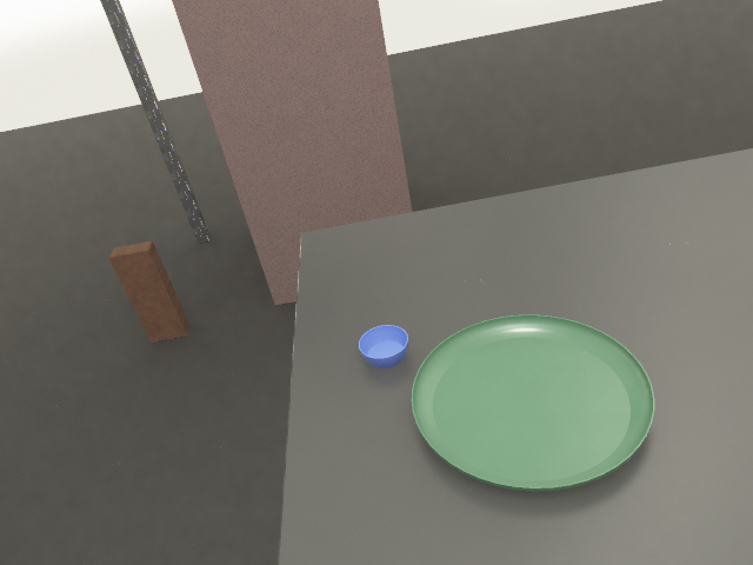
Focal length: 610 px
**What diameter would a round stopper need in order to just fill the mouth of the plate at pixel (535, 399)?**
9 inches

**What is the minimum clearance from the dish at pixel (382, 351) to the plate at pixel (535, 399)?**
1 inch

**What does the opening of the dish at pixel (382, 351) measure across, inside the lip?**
2 inches

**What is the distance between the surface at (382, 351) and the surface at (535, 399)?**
7 inches

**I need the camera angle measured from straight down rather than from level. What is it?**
56°

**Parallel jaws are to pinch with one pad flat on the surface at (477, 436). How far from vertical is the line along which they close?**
0°

